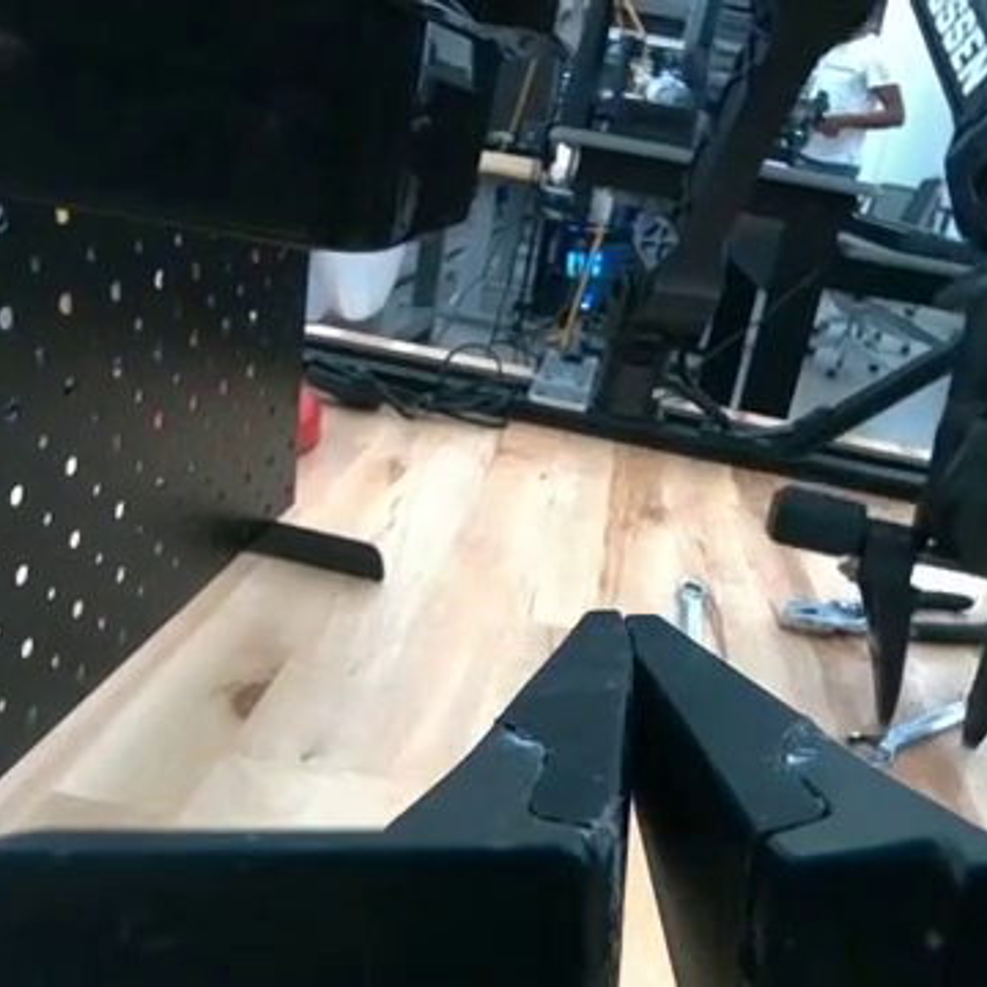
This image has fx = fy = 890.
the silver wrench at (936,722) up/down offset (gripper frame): 19.3 centimeters down
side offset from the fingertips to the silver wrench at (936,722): 18.0 centimeters to the right
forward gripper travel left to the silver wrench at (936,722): 27.5 centimeters
